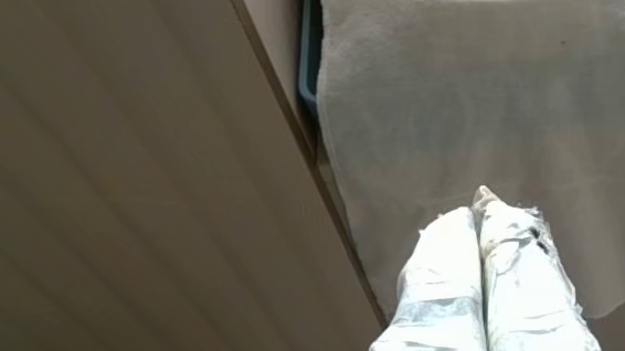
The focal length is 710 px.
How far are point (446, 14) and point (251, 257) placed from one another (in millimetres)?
198

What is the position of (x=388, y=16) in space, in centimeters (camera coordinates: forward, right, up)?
(37.1, 4.0, 8.1)

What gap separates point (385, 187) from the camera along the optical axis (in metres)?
0.419

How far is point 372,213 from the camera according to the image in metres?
0.438

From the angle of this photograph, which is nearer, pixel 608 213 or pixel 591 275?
pixel 608 213

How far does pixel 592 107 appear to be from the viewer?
368 millimetres

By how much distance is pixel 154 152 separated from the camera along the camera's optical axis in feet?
1.282

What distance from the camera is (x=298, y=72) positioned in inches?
15.77

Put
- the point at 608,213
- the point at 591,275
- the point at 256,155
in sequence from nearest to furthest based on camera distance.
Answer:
the point at 256,155
the point at 608,213
the point at 591,275

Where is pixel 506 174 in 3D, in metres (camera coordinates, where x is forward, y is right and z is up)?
(0.406, 0.113, 0.001)

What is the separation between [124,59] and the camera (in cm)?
34.3

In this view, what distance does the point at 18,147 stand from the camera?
389 millimetres

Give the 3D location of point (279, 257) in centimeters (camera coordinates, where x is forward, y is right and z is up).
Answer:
(46.0, -2.0, -5.3)

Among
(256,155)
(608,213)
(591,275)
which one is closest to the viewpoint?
(256,155)

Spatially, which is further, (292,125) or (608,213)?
(608,213)

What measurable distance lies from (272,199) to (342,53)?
9.3 cm

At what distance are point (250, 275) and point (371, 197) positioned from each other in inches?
4.15

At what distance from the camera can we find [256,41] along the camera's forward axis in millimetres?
344

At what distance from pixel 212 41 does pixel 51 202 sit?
0.154m

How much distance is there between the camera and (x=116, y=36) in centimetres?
33.4

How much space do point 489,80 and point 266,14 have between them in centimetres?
11.6

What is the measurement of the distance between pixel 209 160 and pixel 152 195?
0.046 meters
